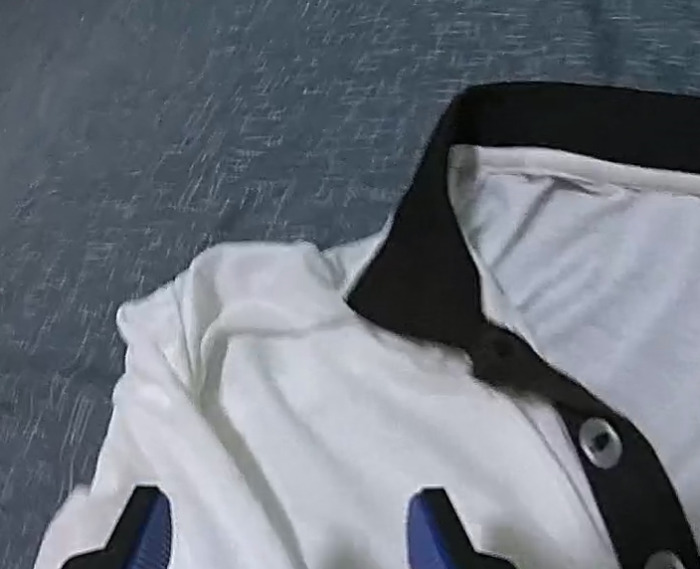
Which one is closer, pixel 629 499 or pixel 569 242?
pixel 629 499

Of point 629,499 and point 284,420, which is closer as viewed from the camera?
point 629,499

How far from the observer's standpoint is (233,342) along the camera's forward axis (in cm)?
21.9

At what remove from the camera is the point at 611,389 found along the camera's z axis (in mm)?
173

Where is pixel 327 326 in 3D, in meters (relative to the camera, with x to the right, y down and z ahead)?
(-0.008, 0.015, 0.213)

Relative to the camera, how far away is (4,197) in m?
0.367

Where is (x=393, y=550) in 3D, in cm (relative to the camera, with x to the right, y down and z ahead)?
(1.3, 7.6, 16.4)

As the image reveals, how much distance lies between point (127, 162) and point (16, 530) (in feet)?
0.688

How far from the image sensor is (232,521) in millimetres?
181

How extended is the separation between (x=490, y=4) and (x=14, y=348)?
1.042ft

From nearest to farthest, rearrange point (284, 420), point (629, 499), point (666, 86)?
point (629, 499)
point (284, 420)
point (666, 86)

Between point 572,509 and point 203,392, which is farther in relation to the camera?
point 203,392

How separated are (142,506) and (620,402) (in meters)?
0.137

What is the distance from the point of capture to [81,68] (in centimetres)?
43.0

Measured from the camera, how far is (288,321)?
218 mm

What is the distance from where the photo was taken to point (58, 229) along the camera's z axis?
32.2 cm

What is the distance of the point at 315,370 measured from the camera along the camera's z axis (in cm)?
20.5

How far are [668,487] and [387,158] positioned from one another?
0.593ft

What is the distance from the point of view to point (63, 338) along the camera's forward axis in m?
0.273

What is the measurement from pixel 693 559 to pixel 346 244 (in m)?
0.175

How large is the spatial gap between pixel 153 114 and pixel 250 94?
0.067 metres

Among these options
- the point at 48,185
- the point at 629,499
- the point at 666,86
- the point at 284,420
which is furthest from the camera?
the point at 48,185

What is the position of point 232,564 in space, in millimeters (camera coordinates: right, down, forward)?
(-36, 87, 174)
